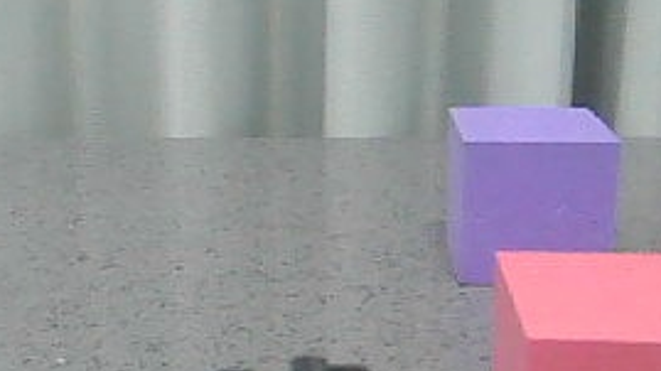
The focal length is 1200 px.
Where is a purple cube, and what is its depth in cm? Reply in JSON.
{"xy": [531, 168], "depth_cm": 46.8}
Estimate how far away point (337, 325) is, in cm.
44.3
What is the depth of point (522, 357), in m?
0.291
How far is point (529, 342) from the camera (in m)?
0.284
